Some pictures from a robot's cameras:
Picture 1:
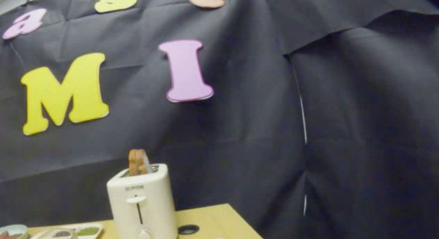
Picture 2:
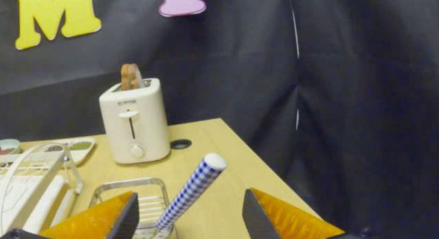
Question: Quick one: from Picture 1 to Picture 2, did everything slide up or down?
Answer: up

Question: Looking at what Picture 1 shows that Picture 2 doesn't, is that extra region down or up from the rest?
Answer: up

